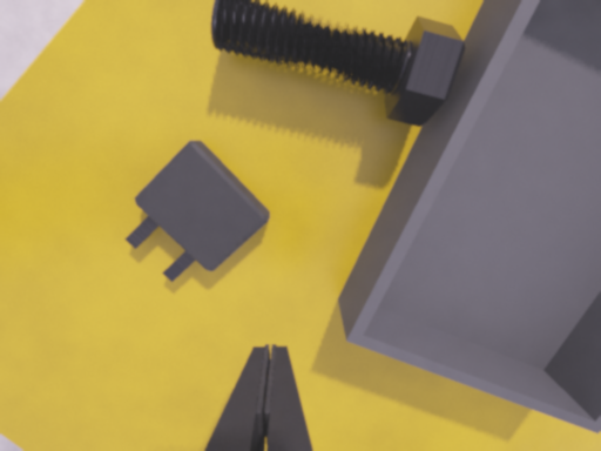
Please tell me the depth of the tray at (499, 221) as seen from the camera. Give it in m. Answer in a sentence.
The tray at (499, 221) appears at a camera distance of 0.152 meters.
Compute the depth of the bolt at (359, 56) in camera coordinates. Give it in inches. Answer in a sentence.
The distance between the lens and the bolt at (359, 56) is 4.5 inches.
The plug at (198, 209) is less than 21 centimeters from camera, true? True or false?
true
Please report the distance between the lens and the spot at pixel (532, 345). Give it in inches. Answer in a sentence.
The camera sees the spot at pixel (532, 345) at a depth of 6.7 inches.
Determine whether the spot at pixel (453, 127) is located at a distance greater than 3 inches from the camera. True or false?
true
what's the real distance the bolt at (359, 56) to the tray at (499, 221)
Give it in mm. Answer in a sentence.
The Euclidean distance from the bolt at (359, 56) to the tray at (499, 221) measures 97 millimeters.
